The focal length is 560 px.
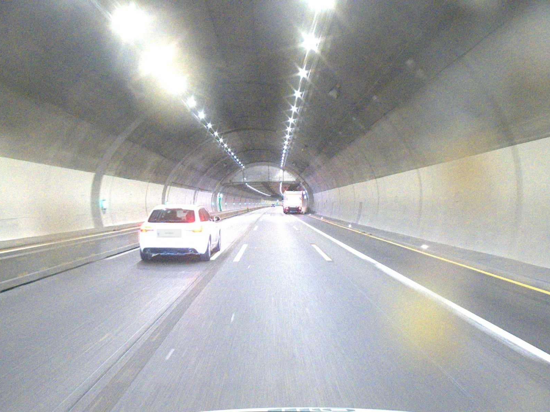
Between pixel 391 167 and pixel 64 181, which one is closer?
pixel 64 181

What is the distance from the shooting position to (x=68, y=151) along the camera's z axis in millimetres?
26052

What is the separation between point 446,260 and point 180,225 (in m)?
7.44

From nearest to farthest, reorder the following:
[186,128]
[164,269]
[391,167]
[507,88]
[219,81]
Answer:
1. [164,269]
2. [507,88]
3. [391,167]
4. [219,81]
5. [186,128]

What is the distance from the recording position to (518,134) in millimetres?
14671

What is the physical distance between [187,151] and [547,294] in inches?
1700

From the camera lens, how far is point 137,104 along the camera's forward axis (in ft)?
95.3

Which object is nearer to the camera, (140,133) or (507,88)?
(507,88)

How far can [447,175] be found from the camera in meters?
21.2

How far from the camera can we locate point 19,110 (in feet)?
64.2

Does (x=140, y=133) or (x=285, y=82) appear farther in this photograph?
(x=140, y=133)

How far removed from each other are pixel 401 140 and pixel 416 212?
10.7 feet

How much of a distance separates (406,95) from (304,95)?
1088cm

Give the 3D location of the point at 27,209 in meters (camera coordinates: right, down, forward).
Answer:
(-10.12, 0.12, 22.84)

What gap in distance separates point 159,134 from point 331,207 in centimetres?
2905

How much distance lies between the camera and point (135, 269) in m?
13.0

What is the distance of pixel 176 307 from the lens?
26.9ft

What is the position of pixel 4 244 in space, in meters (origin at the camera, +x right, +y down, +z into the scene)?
(-9.22, 1.25, 19.03)

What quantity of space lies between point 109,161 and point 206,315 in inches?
1045

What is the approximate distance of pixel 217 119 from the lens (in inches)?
1717

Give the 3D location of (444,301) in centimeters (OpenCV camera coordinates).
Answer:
(273, 147, 892)

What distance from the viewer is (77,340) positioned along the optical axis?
6.17 meters

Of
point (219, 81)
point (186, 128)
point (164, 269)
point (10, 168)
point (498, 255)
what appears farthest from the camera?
point (186, 128)
